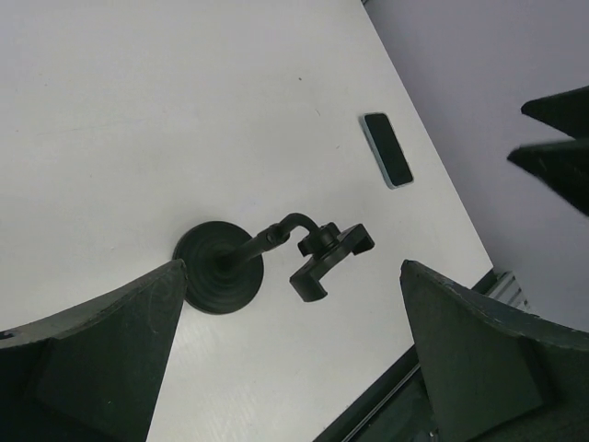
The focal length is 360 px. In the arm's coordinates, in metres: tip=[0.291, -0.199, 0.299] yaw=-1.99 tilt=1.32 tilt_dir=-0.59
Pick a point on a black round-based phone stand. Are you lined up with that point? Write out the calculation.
Black round-based phone stand: at (219, 269)
Spot straight below the gripper: (144, 330)
Error right in the picture ≈ 0.069 m
Error up in the picture ≈ 0.073 m
Picture right, in the arm's axes = (cos(yaw), sin(yaw)) = (cos(-1.99), sin(-1.99)) = (-0.407, -0.913)
Picture up, in the arm's axes = (-sin(yaw), cos(yaw)) = (0.913, -0.407)
Move = error right · picture right + error up · picture up = 0.069 · (-0.407, -0.913) + 0.073 · (0.913, -0.407) = (0.039, -0.093) m
Goal = tip + move = (0.291, -0.199) + (0.039, -0.093) = (0.330, -0.292) m
Distance to move = √(0.039² + (-0.093)²) = 0.101 m
Lined up (within 0.02 m)? 0.101 ≥ 0.02, so no
